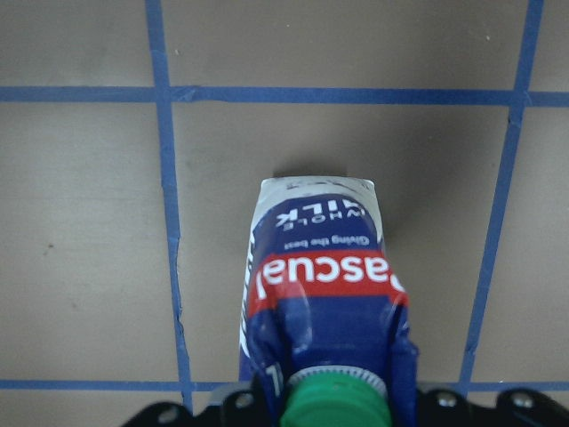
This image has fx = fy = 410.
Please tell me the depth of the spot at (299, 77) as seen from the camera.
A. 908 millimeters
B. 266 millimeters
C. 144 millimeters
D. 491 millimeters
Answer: B
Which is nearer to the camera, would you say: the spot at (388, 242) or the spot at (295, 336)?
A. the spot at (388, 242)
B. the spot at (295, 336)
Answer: B
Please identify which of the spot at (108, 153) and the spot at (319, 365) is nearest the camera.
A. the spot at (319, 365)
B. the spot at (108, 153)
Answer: A
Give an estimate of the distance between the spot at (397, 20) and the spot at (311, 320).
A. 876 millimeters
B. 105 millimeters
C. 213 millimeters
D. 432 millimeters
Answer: C
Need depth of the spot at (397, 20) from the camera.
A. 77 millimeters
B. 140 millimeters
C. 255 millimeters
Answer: C
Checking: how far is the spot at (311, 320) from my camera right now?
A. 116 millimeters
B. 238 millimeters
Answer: A
